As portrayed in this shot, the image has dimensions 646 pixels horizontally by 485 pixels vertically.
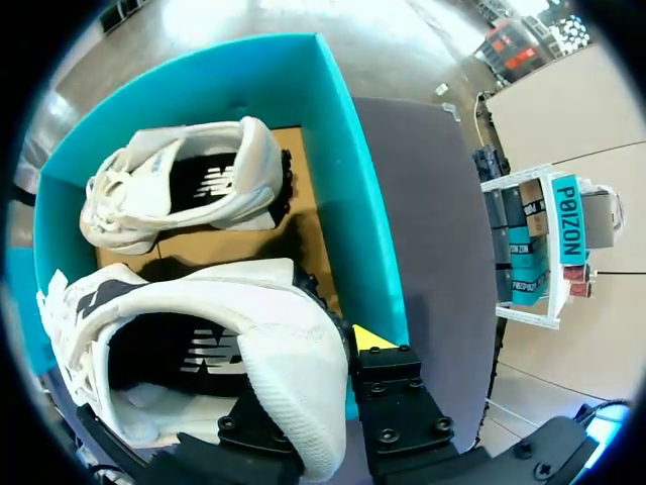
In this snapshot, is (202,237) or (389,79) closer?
(202,237)

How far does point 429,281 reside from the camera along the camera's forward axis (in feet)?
0.953

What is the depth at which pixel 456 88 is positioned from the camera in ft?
4.528

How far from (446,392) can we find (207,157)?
20.77 inches

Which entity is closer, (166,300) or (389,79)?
(166,300)

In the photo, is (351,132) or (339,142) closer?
(351,132)

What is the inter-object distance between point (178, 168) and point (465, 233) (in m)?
0.416

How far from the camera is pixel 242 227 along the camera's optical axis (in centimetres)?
21.1

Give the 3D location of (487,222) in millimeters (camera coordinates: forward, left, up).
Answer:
(332, -286, 49)

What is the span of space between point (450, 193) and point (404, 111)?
15.9 cm

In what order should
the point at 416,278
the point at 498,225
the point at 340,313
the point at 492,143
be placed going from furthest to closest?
1. the point at 492,143
2. the point at 498,225
3. the point at 416,278
4. the point at 340,313

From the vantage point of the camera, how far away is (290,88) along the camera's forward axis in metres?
0.161

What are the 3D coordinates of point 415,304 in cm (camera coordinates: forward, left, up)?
(28.4, -11.2, -8.1)

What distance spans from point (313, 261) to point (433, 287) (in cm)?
18.3

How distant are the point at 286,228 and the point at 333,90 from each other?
6.20 inches

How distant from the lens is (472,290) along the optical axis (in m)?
0.316

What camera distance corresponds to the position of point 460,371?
0.314m

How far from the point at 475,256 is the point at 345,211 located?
0.290m

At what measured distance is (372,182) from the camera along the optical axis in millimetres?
117

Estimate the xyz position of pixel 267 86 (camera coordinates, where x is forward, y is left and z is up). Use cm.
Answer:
(15.3, 6.6, 15.5)

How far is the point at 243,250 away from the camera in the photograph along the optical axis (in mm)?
223

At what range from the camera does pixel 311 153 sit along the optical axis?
21.2cm

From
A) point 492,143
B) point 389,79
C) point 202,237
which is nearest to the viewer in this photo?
point 202,237
